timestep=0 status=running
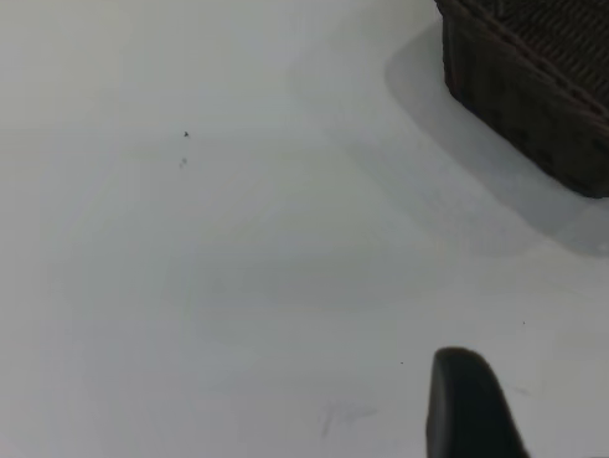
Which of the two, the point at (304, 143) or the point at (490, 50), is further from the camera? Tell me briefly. the point at (304, 143)
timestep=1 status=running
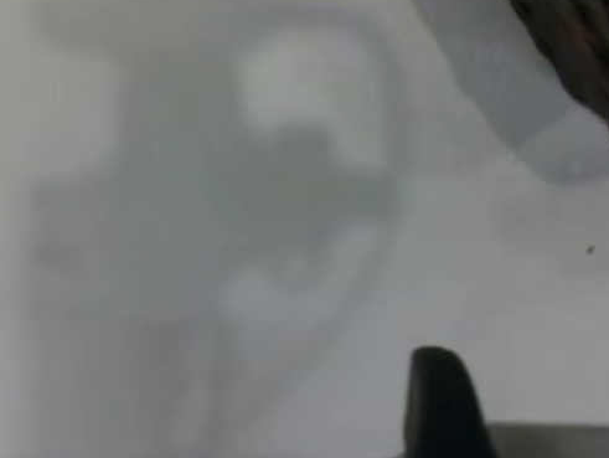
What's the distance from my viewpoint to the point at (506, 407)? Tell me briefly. Somewhere near 375 millimetres.
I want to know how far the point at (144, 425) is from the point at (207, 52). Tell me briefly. 171 millimetres or so.
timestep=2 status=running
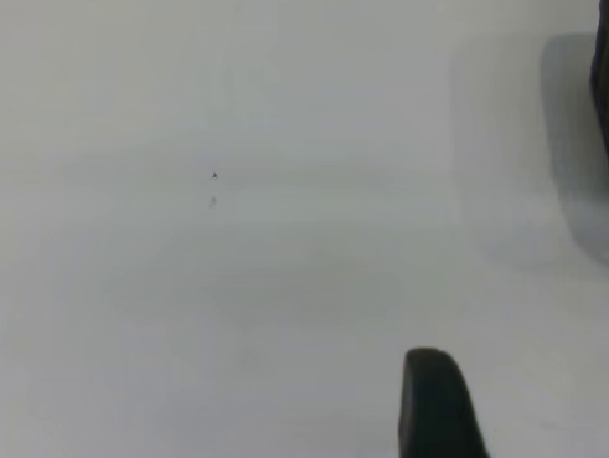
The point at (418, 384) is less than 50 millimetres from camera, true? No
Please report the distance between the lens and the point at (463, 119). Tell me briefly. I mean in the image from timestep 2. Close to 554 millimetres.
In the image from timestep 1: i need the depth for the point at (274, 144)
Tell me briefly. 332 millimetres.
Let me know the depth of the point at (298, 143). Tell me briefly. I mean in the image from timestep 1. It's about 333 millimetres away.
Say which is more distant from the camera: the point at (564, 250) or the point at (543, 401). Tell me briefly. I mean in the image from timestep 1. That's the point at (564, 250).
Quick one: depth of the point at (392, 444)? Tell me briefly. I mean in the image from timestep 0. Around 418 millimetres.
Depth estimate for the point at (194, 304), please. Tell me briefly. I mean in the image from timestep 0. 454 millimetres from the camera.
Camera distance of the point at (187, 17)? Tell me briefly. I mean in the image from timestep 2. 597 millimetres, roughly.
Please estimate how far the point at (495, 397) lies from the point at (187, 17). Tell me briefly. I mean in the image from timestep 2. Around 364 millimetres, point to point.
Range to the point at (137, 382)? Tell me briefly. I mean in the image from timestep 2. 459 millimetres from the camera.
